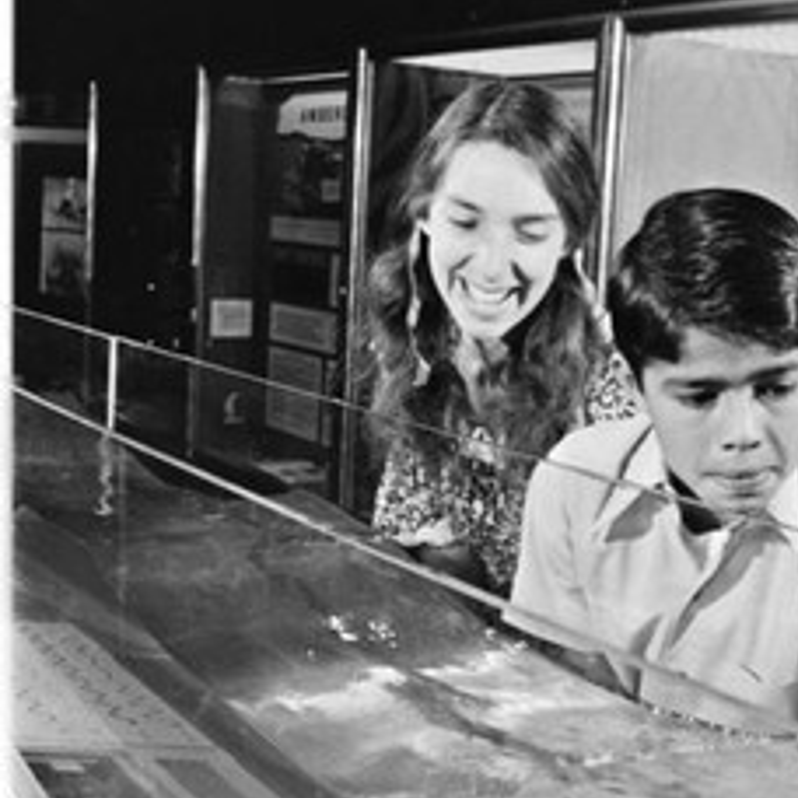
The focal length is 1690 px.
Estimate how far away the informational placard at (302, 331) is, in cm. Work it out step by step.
Edge pixels: (268, 321), (337, 334)
Physical size: about 8.9 cm
Size in the image = sqrt((337 - 268)^2 + (334 - 321)^2) = 70 px
Distance = focal length * physical size / size in the image = 1690 * 8.9 / 70 = 214.9 cm
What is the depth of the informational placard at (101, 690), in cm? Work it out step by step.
Edge pixels: (14, 739), (205, 739)
Physical size: about 19.8 cm
Size in the image = 205 - 14 = 191 px
Distance = focal length * physical size / size in the image = 1690 * 19.8 / 191 = 175.2 cm
